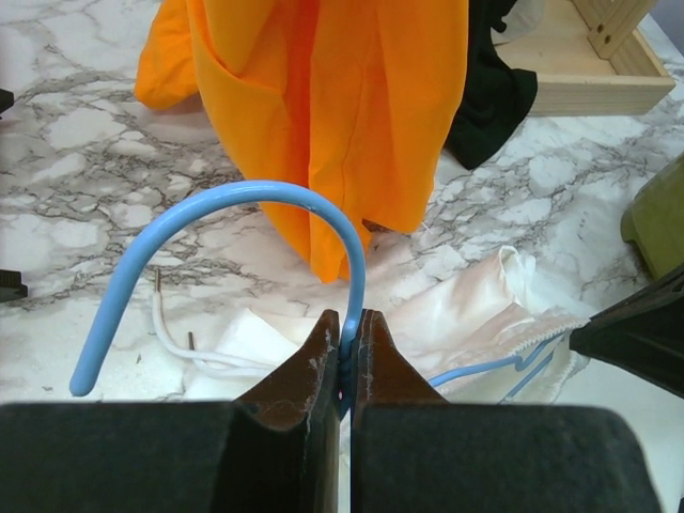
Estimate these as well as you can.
1. Guess how far the surface at (103, 389) is from the lens. (in centimetres)
approximately 32.0 cm
2. Estimate, in the real 3D scene, the distance from the surface at (335, 306) to the surface at (329, 328). (in centimetres)
approximately 26.1 cm
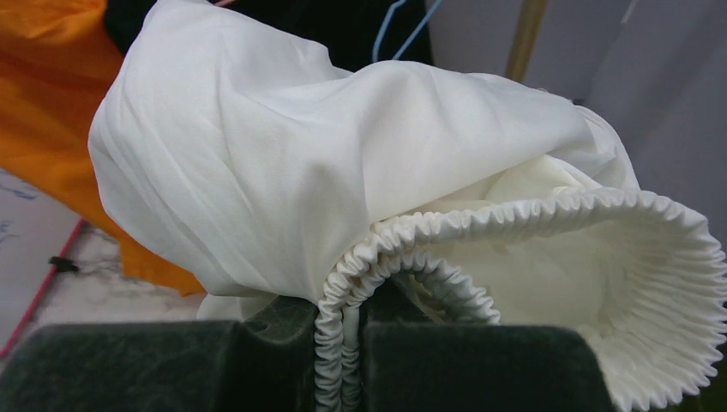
3. Guess how far the surface at (396, 113) is from the lens. (in centimetres)
approximately 10.5 cm
4. Estimate, in the real 3D scene, the distance from the surface at (48, 298) to the surface at (443, 190). (in centimetres)
approximately 76.3 cm
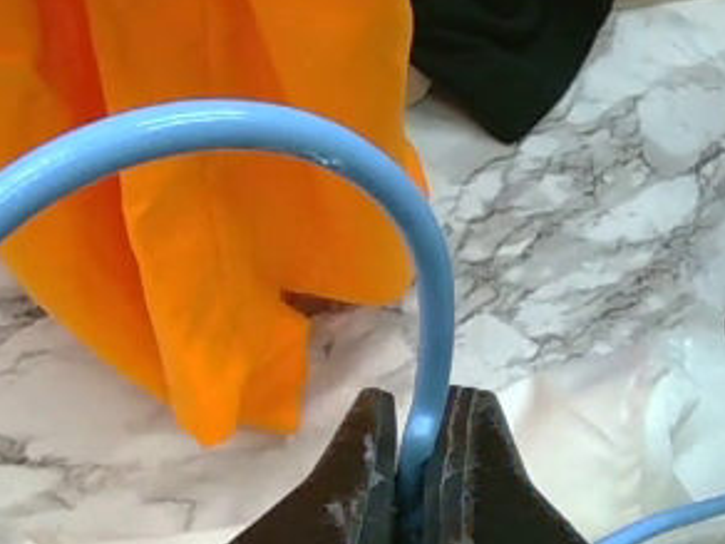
5. Guess how far the surface at (150, 276) is from the lens. (in centimetres)
approximately 30.7 cm
6. Estimate, in the real 3D scene, the distance from the surface at (324, 239) to the surface at (324, 391). (in centimetres)
approximately 8.7 cm
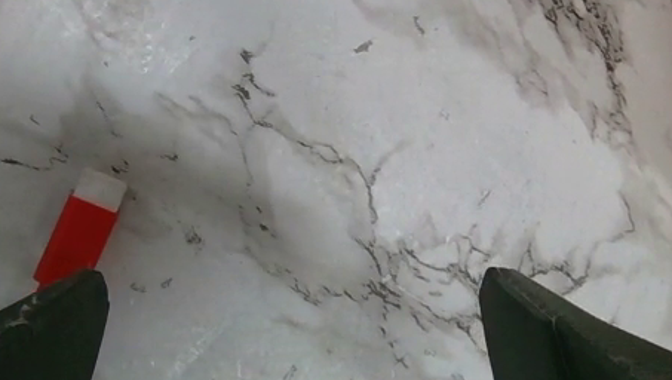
7. Guess how far the surface at (465, 285) is from the lens. (in centimetres)
approximately 21.7 cm
8. Estimate, in the real 3D scene, the distance from the surface at (515, 254) to the surface at (594, 224). (in centimetres)
approximately 3.5 cm
